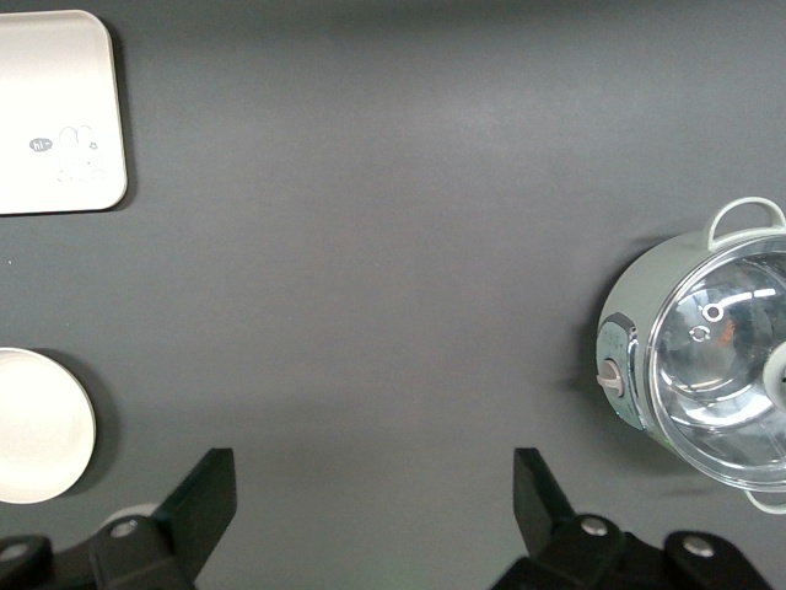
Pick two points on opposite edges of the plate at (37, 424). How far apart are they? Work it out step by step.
Actual span ≈ 18.6 cm
Opposite edges: (47, 357), (47, 499)
Span in pixels = 499 - 357 = 142 px
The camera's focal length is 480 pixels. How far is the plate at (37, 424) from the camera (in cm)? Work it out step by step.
Depth = focal length × actual span / span in pixels = 480 × 18.6 / 142 = 62.9 cm
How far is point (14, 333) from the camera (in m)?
0.595
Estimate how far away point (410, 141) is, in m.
0.551
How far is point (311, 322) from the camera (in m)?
0.582
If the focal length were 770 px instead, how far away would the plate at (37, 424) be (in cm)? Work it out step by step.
Depth = focal length × actual span / span in pixels = 770 × 18.6 / 142 = 100.9 cm
